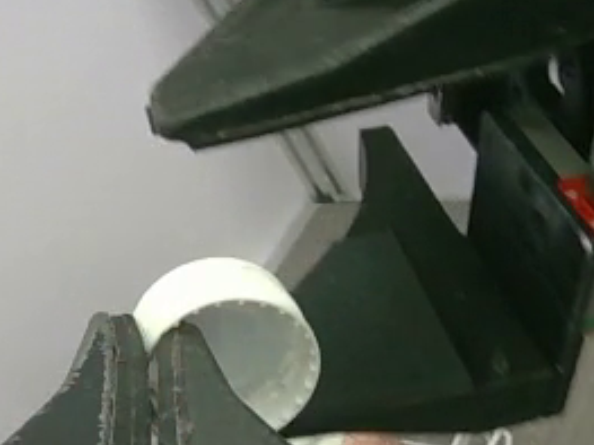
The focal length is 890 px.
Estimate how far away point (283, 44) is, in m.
0.145
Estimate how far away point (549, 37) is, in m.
0.143
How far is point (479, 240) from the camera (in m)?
0.227
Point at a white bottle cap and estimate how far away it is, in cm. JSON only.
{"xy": [251, 324], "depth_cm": 14.3}
